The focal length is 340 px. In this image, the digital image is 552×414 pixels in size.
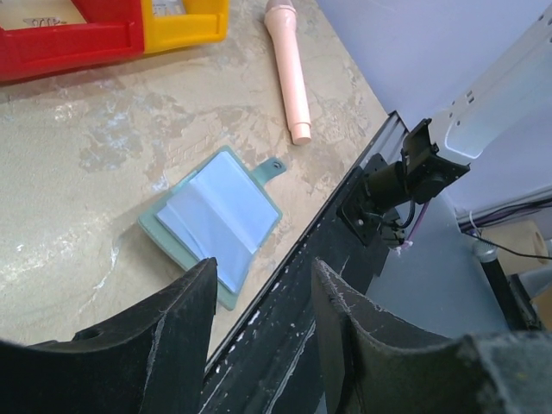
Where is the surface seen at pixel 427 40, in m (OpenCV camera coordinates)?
(0.280, -0.326, 0.639)

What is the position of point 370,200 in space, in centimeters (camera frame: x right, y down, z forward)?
(13.6, -1.4, 51.3)

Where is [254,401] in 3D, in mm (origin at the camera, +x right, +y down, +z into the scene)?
(-23, 166, 289)

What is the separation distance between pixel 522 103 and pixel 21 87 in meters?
0.45

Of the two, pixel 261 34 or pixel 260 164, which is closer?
pixel 260 164

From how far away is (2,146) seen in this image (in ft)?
0.76

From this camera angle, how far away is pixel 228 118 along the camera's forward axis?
0.39 m

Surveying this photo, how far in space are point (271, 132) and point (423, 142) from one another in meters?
0.20

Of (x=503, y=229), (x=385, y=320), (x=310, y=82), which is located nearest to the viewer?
(x=385, y=320)

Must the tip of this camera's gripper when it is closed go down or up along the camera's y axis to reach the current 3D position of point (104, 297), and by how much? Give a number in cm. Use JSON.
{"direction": "down", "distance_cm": 4.0}

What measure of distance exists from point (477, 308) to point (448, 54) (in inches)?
19.94

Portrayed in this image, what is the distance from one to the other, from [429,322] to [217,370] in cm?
38.6

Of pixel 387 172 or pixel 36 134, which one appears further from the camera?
pixel 387 172

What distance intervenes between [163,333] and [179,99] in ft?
1.05

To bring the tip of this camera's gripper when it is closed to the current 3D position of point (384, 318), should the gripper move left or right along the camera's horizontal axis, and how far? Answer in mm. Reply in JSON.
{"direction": "right", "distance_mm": 33}

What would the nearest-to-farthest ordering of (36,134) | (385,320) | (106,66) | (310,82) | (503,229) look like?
(385,320), (36,134), (106,66), (310,82), (503,229)

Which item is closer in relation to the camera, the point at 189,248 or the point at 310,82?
the point at 189,248

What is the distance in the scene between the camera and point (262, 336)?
31.9 cm

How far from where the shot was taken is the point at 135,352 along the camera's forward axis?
0.06 metres

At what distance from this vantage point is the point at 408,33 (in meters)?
0.65

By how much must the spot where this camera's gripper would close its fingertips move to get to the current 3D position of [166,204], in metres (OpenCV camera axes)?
(-0.082, -0.028, 0.114)

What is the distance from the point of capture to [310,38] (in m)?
0.60

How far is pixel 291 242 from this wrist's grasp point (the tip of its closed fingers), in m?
0.25

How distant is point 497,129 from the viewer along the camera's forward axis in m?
0.37

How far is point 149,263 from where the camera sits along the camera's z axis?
0.27 meters

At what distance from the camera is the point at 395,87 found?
713 millimetres

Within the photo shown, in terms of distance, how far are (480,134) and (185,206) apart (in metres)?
0.33
